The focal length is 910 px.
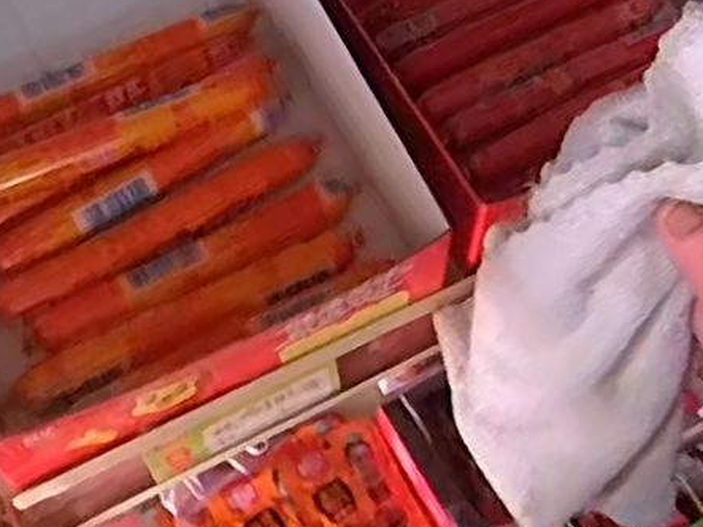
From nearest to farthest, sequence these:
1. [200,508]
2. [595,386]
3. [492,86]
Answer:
[595,386] → [492,86] → [200,508]

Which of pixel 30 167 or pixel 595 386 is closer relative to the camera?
pixel 595 386

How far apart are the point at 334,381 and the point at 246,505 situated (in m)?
0.39

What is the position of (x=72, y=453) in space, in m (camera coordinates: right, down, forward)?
(-0.112, 0.076, 0.364)

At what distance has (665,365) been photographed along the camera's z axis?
0.34m

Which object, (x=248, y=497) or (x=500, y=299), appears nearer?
(x=500, y=299)

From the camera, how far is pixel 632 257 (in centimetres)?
30.7

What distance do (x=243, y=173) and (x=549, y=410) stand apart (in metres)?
0.17

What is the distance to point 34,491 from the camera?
1.182ft

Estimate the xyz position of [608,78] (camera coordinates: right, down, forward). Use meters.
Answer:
(0.120, -0.086, 0.423)

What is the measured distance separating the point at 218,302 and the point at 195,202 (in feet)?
0.18

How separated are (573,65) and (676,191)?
0.17 metres

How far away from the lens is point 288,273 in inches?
15.42

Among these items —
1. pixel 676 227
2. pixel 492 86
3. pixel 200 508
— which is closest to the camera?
pixel 676 227

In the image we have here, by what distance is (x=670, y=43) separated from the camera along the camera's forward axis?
0.28 metres

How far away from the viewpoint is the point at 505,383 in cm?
34.9

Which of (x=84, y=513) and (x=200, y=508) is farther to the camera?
(x=200, y=508)

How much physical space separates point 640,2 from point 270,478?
0.48m

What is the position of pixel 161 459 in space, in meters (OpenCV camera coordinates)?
(-0.079, 0.082, 0.380)

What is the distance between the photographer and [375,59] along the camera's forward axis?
387mm

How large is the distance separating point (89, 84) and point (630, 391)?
0.940 feet

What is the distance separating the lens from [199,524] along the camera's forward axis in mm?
740

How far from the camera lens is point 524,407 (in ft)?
1.14
